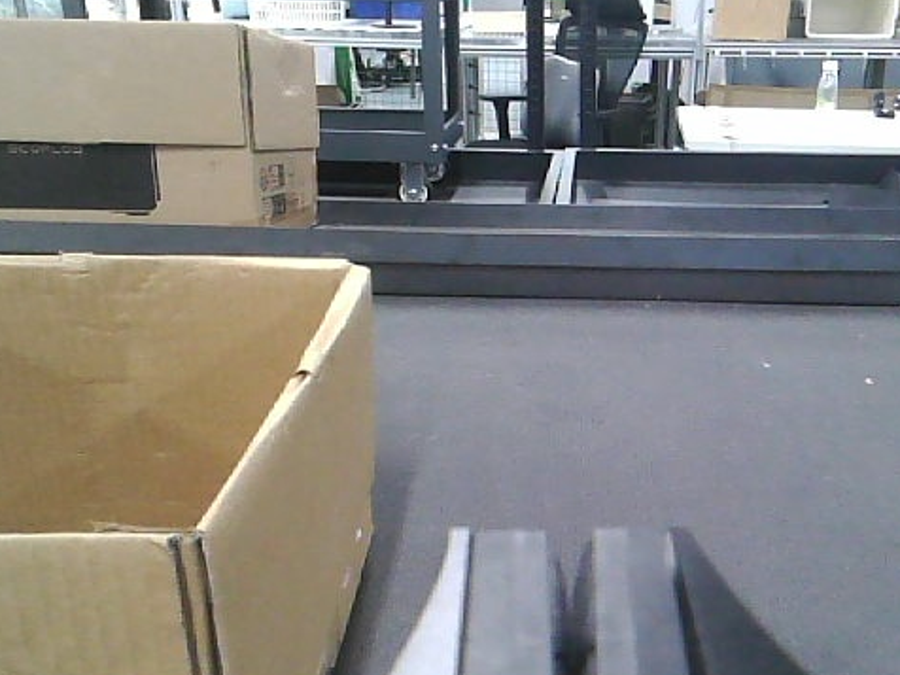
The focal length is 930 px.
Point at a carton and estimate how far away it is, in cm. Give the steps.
Pixel: (89, 120)
Edges: (134, 220), (138, 24)
Size in pixels = √((138 - 134)² + (220 - 24)²) = 196 px
True size ≈ 21.3 cm
Distance = focal length · true size / size in pixels = 930 · 21.3 / 196 = 101.1 cm
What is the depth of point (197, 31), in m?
0.99
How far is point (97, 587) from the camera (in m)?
0.29
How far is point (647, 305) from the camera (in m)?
1.01
